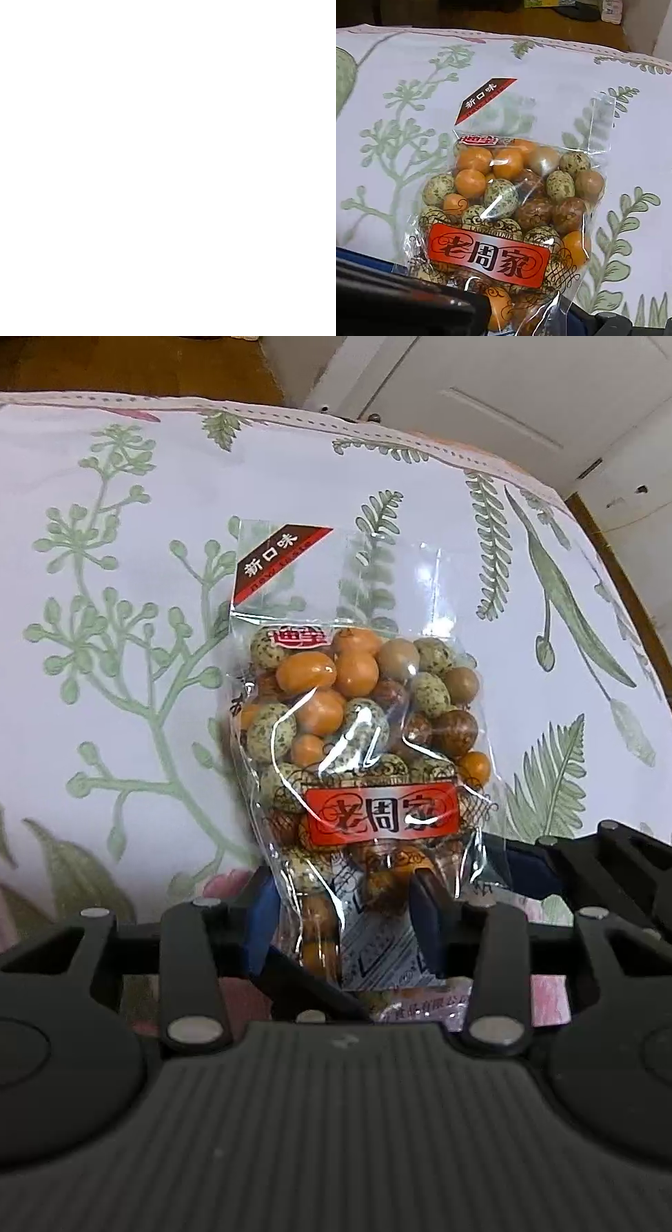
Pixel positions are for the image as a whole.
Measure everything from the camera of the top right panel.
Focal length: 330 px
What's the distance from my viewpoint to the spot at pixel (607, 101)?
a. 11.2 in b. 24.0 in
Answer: a. 11.2 in
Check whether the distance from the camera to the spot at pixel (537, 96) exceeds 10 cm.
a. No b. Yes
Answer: b. Yes
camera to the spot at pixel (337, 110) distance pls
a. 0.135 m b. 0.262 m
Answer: b. 0.262 m
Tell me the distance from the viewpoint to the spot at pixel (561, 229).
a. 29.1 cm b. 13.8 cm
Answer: b. 13.8 cm
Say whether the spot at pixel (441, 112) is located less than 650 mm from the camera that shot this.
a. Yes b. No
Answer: a. Yes
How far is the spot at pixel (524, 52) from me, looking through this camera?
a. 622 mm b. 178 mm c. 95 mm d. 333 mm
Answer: d. 333 mm
